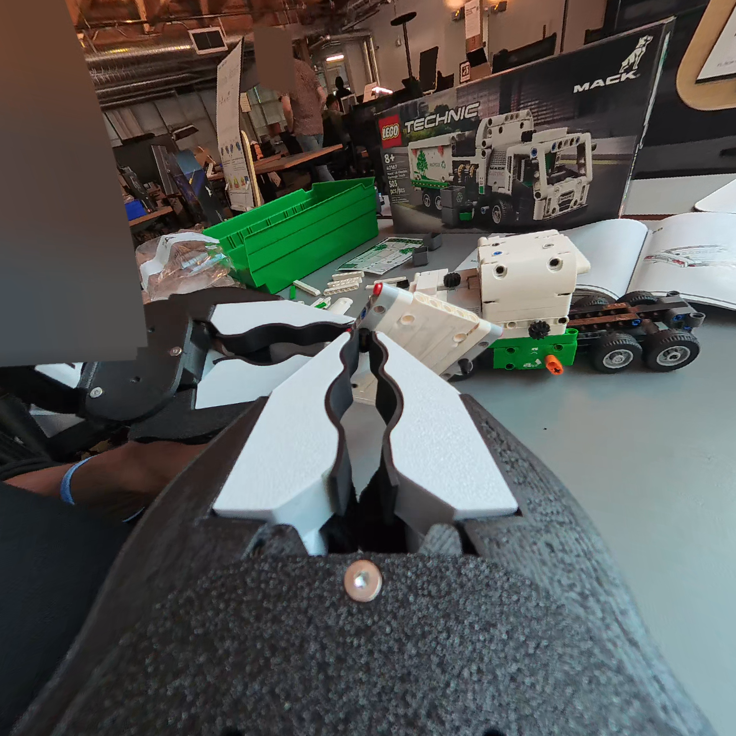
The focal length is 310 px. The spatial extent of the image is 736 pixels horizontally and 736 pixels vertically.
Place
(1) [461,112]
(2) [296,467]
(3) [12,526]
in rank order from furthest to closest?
(1) [461,112], (3) [12,526], (2) [296,467]

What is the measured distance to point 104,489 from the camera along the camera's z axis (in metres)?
0.24

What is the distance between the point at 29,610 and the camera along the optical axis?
6.25 inches

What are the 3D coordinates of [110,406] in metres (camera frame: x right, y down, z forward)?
(-0.126, 0.019, 0.152)

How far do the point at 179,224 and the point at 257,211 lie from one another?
2.77m

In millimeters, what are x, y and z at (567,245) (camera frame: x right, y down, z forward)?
(131, -80, 202)

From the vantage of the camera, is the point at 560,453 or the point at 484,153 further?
the point at 484,153

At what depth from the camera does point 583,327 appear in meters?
0.24

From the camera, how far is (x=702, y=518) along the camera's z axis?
0.513 feet

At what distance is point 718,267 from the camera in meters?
0.27

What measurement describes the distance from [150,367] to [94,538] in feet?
0.48

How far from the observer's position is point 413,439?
0.08 m

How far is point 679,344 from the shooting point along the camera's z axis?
0.21 meters

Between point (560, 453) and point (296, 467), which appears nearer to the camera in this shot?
point (296, 467)

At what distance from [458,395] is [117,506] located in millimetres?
296

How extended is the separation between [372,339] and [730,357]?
0.908 feet

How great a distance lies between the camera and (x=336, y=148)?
2949mm

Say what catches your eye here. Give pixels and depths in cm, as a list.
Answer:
- toy truck (529, 302): 21.1 cm
- white panel assembly (430, 322): 15.3 cm
- table (597, 458): 19.2 cm
- box (517, 151): 41.2 cm
